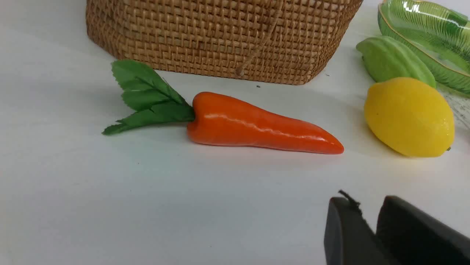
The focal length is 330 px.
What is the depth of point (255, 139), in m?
0.263
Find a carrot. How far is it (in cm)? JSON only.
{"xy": [229, 122], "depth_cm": 24.7}
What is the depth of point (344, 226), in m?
0.095
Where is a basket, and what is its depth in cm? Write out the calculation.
Location: (265, 41)
Edges: (94, 42), (339, 42)
Apparent size = 339 - 94 = 245 px
Physical size ≈ 23.7 cm
Distance from the camera = focal length * physical size / apparent size = 330 * 23.7 / 245 = 31.9 cm
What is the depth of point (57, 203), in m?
0.200
